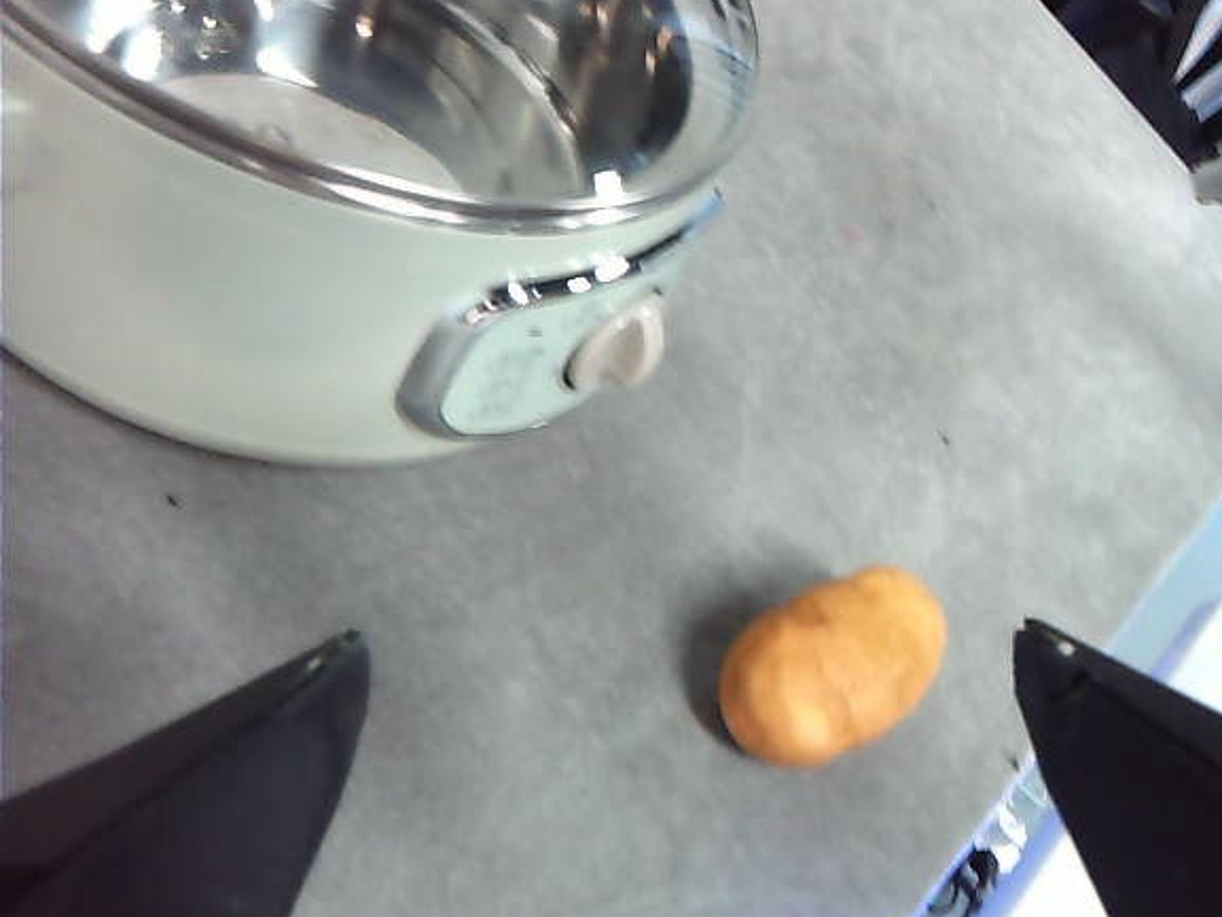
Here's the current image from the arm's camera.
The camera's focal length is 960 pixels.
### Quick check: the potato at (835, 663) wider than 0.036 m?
yes

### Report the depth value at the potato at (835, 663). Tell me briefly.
0.332 m, roughly.

